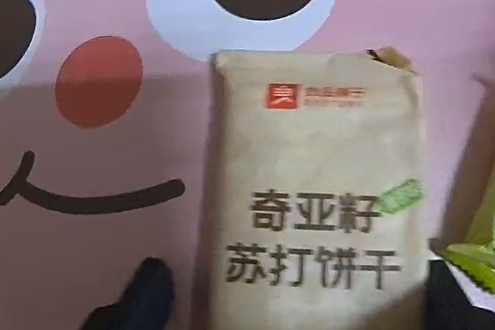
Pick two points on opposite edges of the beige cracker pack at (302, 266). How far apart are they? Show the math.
Actual size ≈ 5.6 cm
Edges: (213, 261), (425, 273)
Apparent size = √((425 - 213)² + (273 - 261)²) = 212 px
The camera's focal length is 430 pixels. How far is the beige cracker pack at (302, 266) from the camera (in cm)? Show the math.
Distance from the camera = focal length × actual size / apparent size = 430 × 5.6 / 212 = 11.4 cm
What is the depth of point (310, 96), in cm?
11.9
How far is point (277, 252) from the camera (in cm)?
10.9
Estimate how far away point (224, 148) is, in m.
0.120
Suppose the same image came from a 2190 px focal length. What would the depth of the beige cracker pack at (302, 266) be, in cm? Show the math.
Distance from the camera = focal length × actual size / apparent size = 2190 × 5.6 / 212 = 57.8 cm
